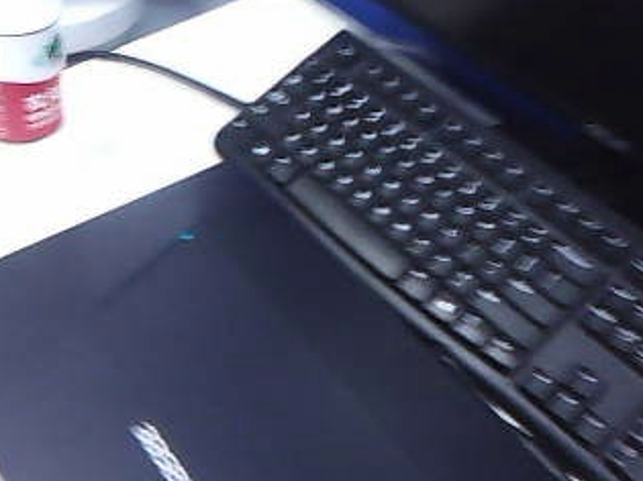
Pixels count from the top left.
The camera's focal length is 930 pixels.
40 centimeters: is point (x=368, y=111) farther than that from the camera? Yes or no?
yes
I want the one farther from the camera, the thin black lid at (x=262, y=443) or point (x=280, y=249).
point (x=280, y=249)
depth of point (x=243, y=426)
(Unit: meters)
0.522 meters
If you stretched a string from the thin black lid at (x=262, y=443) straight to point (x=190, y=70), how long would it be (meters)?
0.364 meters
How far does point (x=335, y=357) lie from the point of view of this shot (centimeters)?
55.9 centimeters
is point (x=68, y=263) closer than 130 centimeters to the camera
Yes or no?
yes
